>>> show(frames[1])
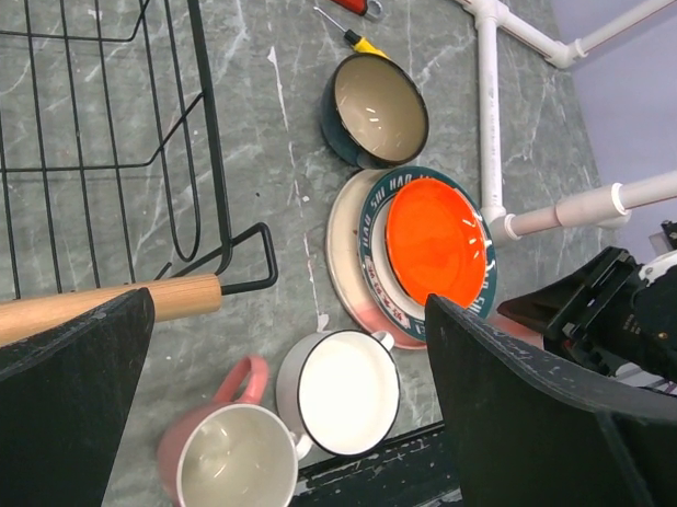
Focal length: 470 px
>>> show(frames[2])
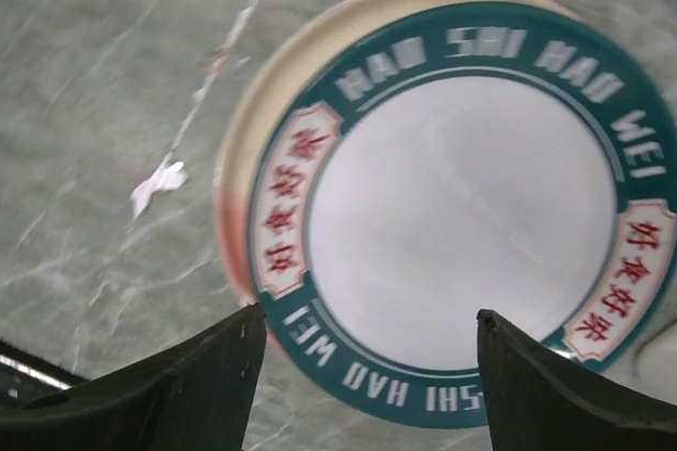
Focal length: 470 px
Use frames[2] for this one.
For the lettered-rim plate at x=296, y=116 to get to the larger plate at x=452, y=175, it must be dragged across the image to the right.
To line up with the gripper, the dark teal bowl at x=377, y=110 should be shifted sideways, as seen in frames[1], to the left.
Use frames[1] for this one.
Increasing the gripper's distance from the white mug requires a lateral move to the left.
